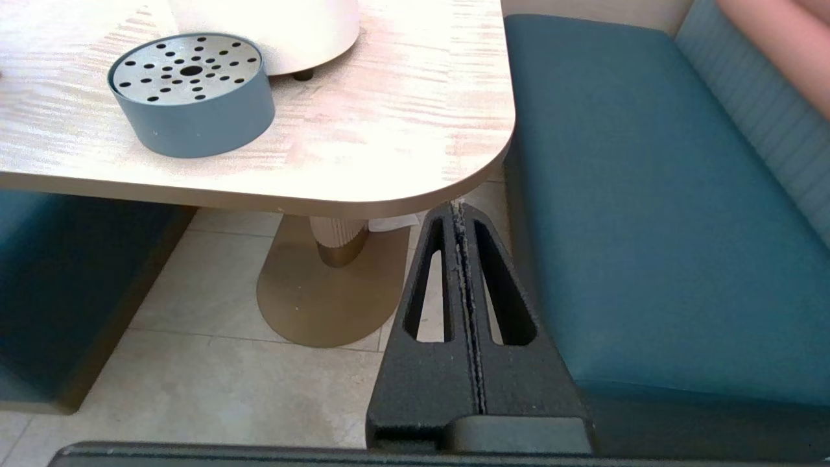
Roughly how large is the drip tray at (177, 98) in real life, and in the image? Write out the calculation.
Physical size ≈ 11.3 cm
Edge pixels: (123, 111), (267, 78)
Apparent size = √((267 − 123)² + (111 − 78)²) = 148 px
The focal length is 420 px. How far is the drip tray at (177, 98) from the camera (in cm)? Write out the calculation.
Depth = focal length × physical size ÷ apparent size = 420 × 11.3 ÷ 148 = 32.1 cm
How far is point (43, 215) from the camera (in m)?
0.741
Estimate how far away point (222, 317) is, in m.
1.054
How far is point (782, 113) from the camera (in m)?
0.859
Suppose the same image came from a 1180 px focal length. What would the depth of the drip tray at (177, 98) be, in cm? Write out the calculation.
Depth = focal length × physical size ÷ apparent size = 1180 × 11.3 ÷ 148 = 90.1 cm
